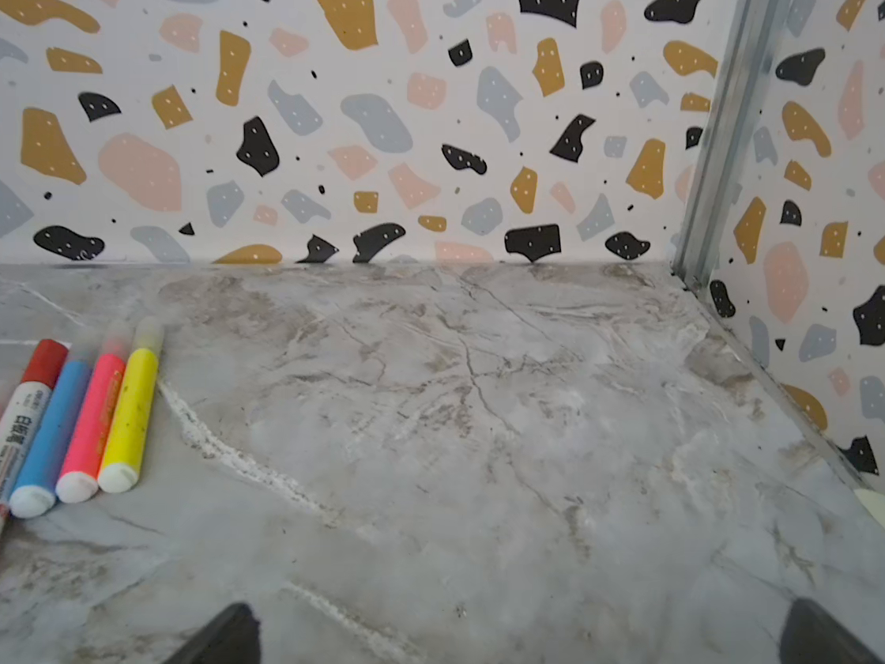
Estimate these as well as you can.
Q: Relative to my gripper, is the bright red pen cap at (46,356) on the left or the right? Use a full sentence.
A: Relative to my fingers, the bright red pen cap at (46,356) is on my left.
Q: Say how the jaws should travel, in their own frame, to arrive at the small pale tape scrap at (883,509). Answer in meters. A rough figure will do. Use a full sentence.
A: Measured from the fingertips in gripper coordinates, the small pale tape scrap at (883,509) lies 0.21 meters to the right, 0.14 meters down and 0.16 meters forward.
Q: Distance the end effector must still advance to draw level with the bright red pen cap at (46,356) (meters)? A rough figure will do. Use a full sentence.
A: The gripper's remaining advance to be level with the bright red pen cap at (46,356) is 0.21 meters.
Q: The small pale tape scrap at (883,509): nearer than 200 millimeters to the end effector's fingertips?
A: No.
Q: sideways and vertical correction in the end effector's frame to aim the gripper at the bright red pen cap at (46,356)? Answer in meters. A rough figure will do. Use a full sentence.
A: Aligning the claw with the bright red pen cap at (46,356) in the gripper's own frame takes 0.27 meters to the left and 0.06 meters down.
